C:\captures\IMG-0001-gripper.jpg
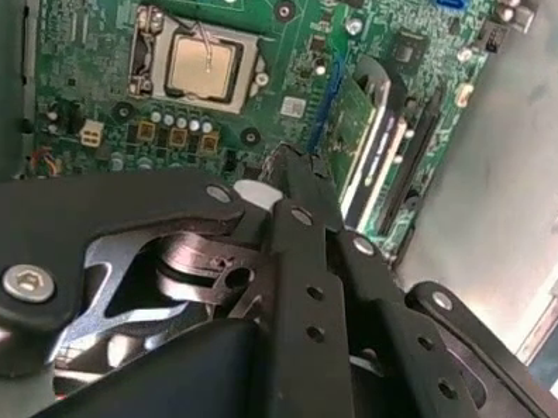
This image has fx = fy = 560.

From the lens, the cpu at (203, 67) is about 30.2 cm away.
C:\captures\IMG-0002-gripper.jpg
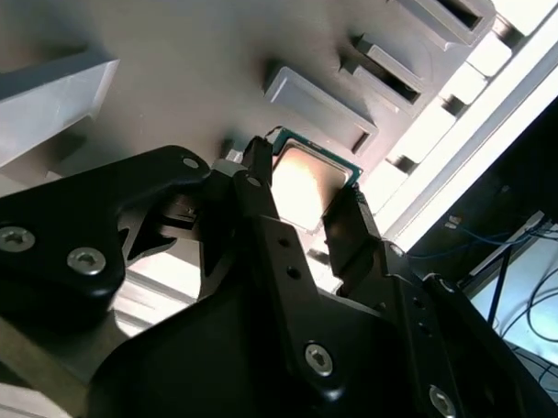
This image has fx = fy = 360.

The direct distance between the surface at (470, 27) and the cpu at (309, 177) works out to 9.0 cm.
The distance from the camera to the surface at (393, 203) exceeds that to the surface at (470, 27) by 7.6 cm.
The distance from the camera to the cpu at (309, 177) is 14.9 cm.
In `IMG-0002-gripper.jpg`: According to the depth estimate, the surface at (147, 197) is 9.0 cm from the camera.
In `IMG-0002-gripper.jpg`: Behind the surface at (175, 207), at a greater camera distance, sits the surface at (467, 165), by 10.5 cm.
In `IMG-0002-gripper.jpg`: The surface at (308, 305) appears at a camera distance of 7.4 cm.
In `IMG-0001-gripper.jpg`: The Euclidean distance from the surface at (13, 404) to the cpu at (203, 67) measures 25.5 cm.
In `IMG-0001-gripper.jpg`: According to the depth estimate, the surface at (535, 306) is 21.8 cm from the camera.
